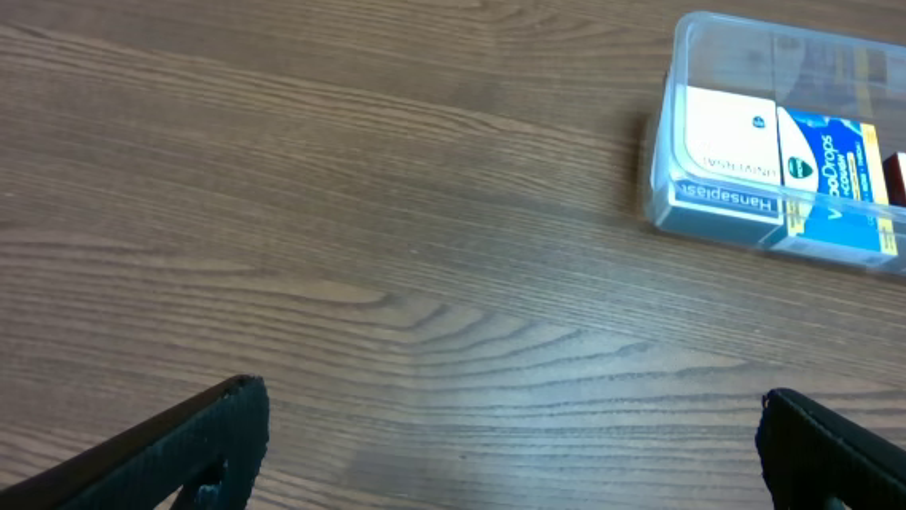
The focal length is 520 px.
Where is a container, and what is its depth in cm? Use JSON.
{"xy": [784, 93], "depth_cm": 39.9}
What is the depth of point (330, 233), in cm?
37.0
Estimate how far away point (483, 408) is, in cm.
33.1
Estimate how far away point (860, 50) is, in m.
0.349
